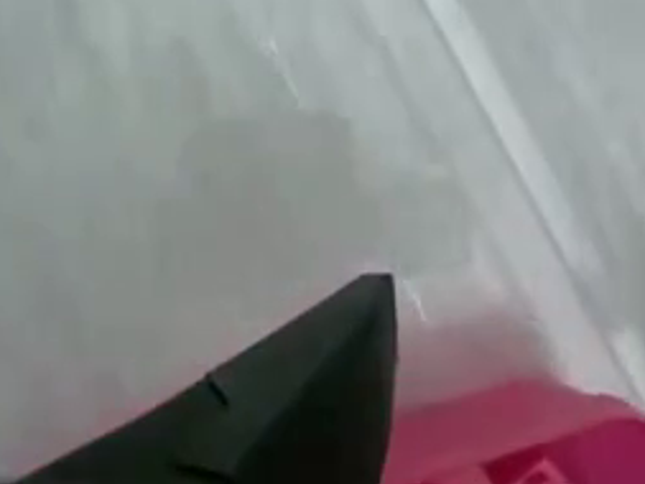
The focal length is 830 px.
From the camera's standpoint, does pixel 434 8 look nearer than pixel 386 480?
No

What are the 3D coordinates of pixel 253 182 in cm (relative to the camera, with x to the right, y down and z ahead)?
(-2.0, -1.9, 26.2)

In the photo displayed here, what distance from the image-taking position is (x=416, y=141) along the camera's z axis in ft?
0.857

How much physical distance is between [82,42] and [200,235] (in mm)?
66

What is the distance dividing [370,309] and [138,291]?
18.1cm

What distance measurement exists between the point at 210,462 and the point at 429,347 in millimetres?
209

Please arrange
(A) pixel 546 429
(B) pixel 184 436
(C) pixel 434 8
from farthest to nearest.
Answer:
(C) pixel 434 8, (A) pixel 546 429, (B) pixel 184 436

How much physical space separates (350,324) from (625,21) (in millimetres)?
212

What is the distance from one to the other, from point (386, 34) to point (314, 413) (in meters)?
0.200

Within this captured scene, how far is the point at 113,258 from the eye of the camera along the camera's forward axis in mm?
263

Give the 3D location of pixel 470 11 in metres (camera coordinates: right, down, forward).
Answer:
(0.047, -0.074, 0.258)

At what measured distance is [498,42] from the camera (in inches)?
10.19

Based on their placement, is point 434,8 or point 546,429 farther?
point 434,8

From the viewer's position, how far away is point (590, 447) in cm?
25.7

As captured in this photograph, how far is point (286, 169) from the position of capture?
0.261m

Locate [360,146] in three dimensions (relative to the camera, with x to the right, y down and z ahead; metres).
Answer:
(0.012, -0.030, 0.261)

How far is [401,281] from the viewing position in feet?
0.873

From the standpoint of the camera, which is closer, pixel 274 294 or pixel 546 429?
pixel 546 429

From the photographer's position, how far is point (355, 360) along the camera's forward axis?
86mm

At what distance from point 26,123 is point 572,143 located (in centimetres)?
16.4

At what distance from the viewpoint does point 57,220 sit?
10.29 inches

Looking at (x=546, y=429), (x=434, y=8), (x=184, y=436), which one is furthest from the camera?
(x=434, y=8)

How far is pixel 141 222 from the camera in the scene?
262mm
